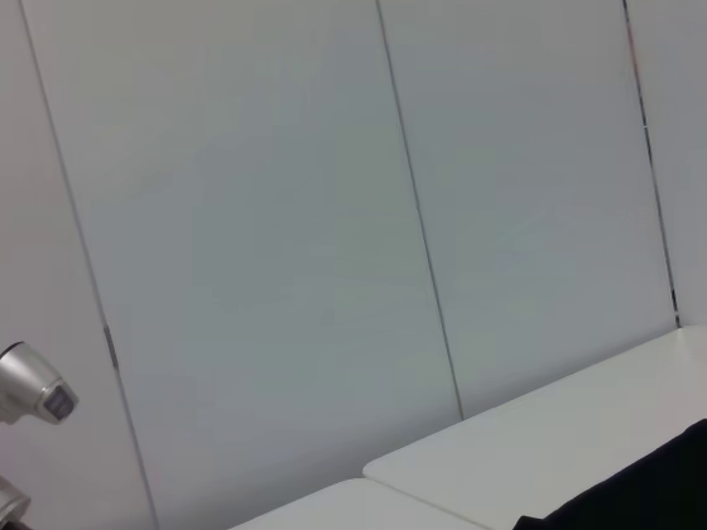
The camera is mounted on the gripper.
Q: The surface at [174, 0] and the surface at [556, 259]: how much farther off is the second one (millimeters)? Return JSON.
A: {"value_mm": 234}
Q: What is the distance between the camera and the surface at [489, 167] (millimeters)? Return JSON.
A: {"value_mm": 1001}
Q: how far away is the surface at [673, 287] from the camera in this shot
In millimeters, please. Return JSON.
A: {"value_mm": 1145}
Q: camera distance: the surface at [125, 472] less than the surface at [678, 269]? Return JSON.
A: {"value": true}
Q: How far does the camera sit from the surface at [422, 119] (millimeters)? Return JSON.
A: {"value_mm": 956}
